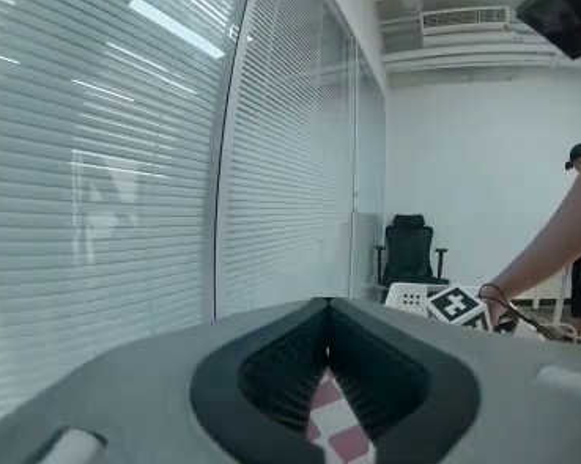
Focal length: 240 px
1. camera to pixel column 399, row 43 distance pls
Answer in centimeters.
208 cm
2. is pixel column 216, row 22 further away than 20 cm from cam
yes
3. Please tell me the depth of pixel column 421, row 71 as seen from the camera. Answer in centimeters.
225 cm
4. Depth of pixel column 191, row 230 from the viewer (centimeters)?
59 cm
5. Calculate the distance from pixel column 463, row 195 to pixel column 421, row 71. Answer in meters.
1.69 m
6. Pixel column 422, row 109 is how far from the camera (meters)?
2.31 m
